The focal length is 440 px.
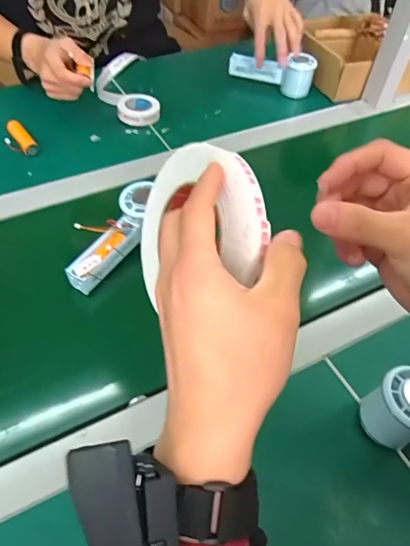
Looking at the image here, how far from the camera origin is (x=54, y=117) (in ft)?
2.34

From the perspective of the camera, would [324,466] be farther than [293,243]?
Yes

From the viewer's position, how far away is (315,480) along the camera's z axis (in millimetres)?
391

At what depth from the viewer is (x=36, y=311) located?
1.04 m

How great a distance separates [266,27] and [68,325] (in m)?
0.76

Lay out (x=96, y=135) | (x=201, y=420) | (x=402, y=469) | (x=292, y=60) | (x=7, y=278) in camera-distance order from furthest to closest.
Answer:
(x=7, y=278) → (x=292, y=60) → (x=96, y=135) → (x=402, y=469) → (x=201, y=420)

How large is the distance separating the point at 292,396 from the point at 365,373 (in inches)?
3.08

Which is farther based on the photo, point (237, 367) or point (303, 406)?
point (303, 406)

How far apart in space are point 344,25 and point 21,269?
2.765ft

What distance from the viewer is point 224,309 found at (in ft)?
0.72

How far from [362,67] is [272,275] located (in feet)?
2.17

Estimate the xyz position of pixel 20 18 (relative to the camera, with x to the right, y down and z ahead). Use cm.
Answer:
(-32.1, -44.3, 76.6)

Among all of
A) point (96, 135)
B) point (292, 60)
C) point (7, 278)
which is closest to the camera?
point (96, 135)

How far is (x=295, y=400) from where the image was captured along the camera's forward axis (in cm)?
43.6

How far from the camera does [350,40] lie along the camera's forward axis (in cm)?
80.9

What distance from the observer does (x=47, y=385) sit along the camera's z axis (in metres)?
1.04

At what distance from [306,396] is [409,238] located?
0.23 metres

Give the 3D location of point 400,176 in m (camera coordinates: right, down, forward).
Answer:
(0.121, -0.060, 0.273)

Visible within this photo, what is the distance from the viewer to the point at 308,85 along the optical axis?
771mm

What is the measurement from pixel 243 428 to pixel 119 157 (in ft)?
1.81

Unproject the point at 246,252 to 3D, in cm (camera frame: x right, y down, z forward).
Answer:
(2.4, -1.2, 25.6)

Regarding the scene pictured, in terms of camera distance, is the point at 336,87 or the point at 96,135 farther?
the point at 336,87

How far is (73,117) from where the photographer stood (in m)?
0.71
